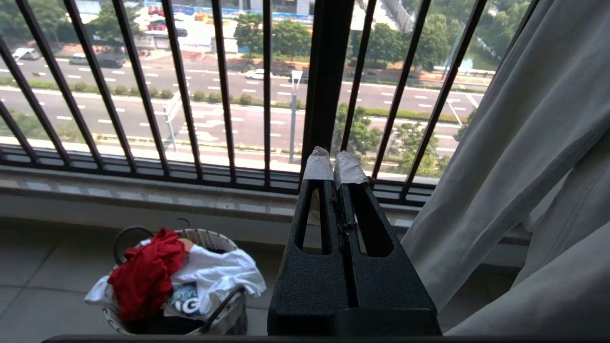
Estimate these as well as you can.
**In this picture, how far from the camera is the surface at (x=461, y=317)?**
About 112.2 cm.

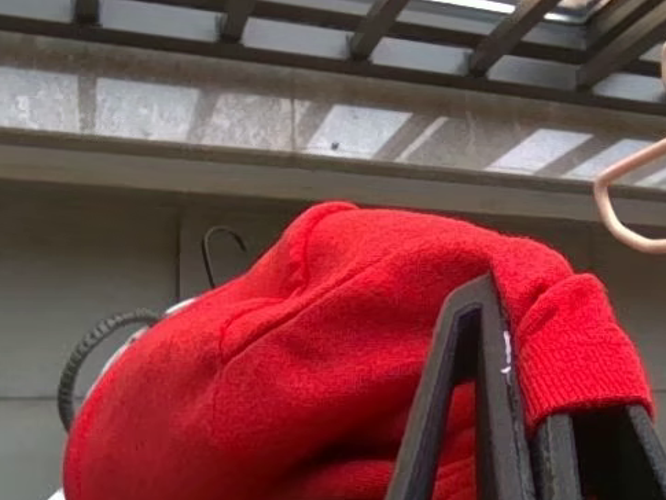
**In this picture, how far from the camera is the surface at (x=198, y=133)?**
About 97.5 cm.

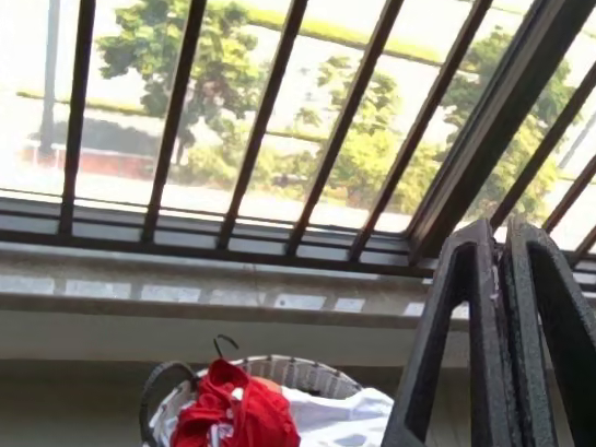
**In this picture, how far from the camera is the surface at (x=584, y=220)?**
About 161.8 cm.

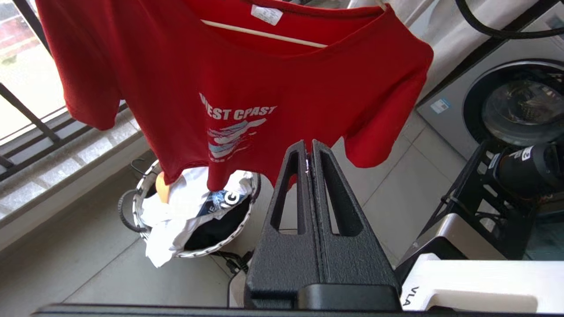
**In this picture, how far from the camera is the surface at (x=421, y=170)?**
About 171.4 cm.

